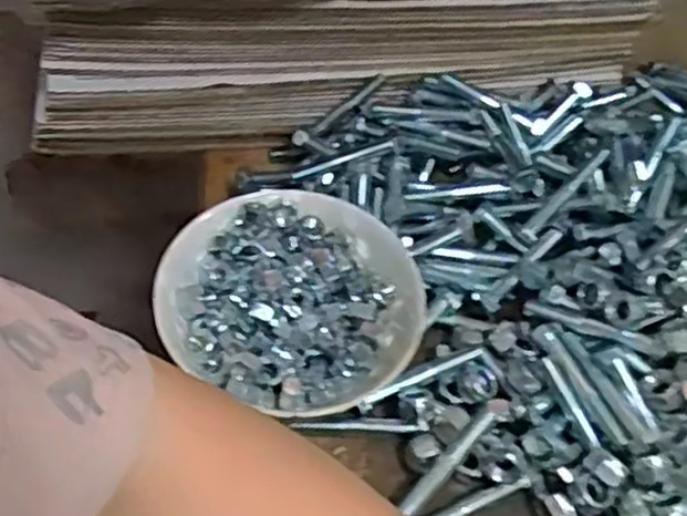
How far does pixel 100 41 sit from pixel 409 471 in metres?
0.302

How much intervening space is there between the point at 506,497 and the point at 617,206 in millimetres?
190

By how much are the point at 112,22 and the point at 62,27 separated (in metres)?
0.030

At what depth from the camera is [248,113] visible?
0.524 meters

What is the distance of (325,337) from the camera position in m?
0.434

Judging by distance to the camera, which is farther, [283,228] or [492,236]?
[492,236]

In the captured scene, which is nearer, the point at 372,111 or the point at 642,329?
the point at 642,329

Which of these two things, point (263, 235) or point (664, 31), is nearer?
point (263, 235)

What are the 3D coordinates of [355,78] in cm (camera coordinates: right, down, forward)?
(0.8, -11.7, 52.6)

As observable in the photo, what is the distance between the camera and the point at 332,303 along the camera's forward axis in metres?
0.441

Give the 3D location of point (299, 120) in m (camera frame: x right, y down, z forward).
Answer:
(-0.029, -0.091, 0.535)

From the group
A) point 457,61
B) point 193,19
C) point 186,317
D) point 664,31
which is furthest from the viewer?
point 664,31

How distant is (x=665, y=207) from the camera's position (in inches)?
19.97

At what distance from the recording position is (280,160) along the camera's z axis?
1.823 feet

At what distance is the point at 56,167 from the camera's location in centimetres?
88.7

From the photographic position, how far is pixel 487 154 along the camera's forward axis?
52.8 centimetres

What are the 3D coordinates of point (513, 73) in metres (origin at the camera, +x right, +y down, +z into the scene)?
(0.115, -0.126, 0.557)

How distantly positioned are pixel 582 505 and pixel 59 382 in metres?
0.270

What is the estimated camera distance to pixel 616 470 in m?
0.405

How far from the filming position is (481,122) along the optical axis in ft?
1.731

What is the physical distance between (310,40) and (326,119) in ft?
0.178

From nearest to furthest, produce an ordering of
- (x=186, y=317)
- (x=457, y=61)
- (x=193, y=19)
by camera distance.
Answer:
(x=186, y=317) → (x=193, y=19) → (x=457, y=61)

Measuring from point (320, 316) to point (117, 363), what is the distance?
0.620ft
